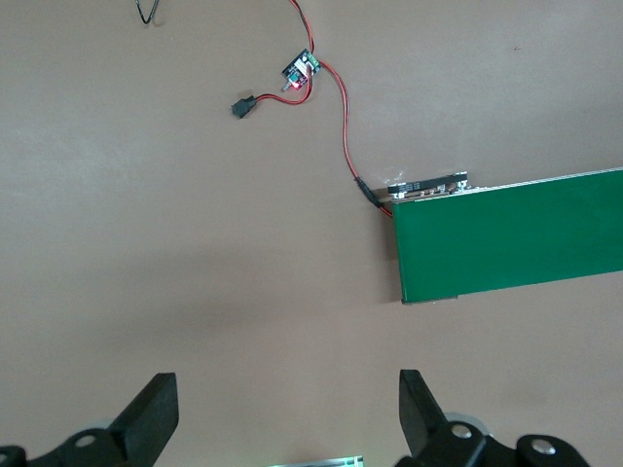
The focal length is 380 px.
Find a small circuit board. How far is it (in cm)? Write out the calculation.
Location: (306, 63)
Edges: (283, 88), (313, 58)
Span in pixels = sqrt((313 - 283)^2 + (88 - 58)^2) = 42 px
Real span: about 6.2 cm
Depth = focal length * real span / span in pixels = 380 * 6.2 / 42 = 56.1 cm
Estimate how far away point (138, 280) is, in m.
0.626
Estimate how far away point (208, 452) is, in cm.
68.7
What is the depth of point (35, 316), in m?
0.637
